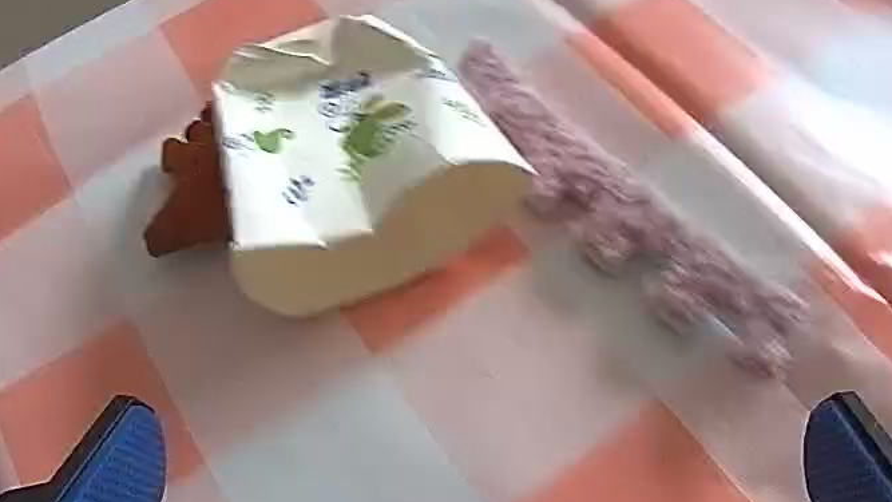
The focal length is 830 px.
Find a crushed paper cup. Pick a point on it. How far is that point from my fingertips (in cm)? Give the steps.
Where the fingertips would meet: at (496, 409), depth ≈ 12.9 cm
Crushed paper cup: at (367, 169), depth ≈ 22.7 cm
Forward = object depth - fingertip depth = 22.7 - 12.9 = 9.8 cm
Right of the fingertips ≈ -3.5 cm
Down from the fingertips ≈ -4.0 cm
Straight-line distance = √(forward² + right² + down²) = √(9.8² + (-3.5)² + (-4.0)²) = 11.1 cm
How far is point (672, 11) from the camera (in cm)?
29.0
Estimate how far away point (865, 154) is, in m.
0.25
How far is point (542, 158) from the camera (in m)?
0.25
